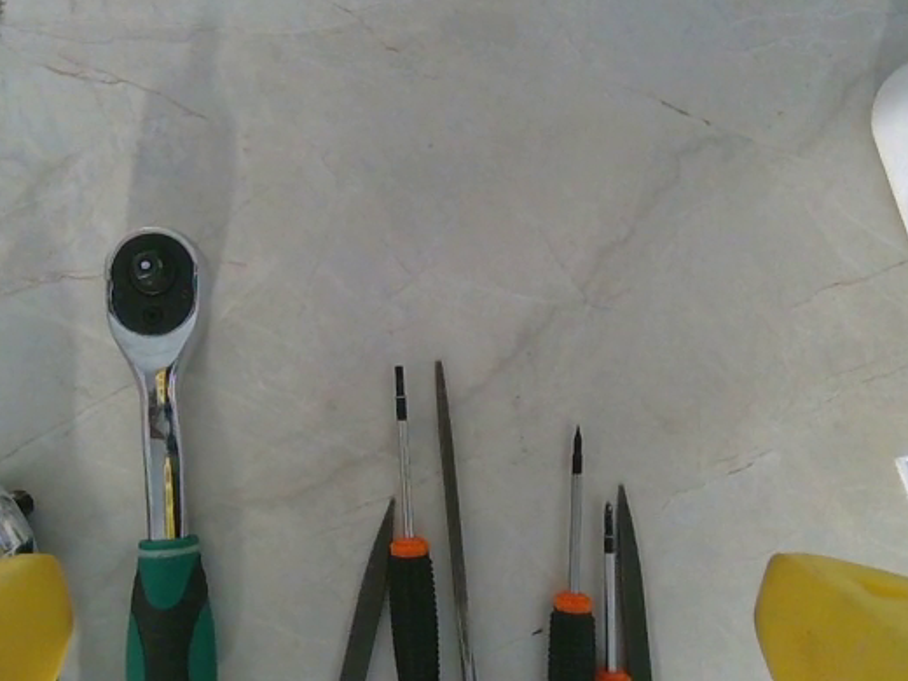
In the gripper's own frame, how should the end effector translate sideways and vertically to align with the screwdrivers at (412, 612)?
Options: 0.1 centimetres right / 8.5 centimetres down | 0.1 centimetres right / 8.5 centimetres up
0.1 centimetres right / 8.5 centimetres down
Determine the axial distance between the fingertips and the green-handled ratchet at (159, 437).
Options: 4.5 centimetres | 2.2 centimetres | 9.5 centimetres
9.5 centimetres
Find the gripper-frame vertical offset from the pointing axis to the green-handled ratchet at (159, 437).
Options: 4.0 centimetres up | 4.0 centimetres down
4.0 centimetres down
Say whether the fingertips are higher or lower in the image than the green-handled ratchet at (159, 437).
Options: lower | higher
lower
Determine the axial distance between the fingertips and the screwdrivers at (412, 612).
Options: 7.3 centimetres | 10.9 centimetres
7.3 centimetres
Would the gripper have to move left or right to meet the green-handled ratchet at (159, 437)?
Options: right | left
left
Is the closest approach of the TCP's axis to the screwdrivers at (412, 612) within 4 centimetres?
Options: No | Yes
No
